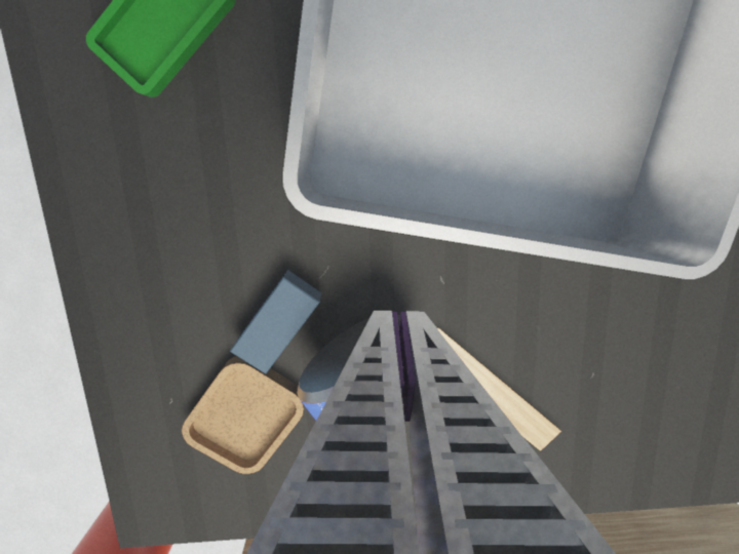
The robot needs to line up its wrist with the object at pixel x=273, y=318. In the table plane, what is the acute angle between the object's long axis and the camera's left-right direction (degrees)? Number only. 53
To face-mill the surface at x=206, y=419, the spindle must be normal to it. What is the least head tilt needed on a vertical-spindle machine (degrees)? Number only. 0
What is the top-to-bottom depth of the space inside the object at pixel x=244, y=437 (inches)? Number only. 0.4
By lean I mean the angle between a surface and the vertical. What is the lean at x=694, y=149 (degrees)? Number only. 0
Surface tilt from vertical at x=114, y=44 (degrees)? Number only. 90
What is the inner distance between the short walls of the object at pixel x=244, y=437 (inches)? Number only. 2.8
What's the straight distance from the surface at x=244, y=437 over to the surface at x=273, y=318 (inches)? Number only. 4.3
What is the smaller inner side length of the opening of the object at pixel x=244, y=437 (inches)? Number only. 2.3
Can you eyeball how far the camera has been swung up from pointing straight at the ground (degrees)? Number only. 15
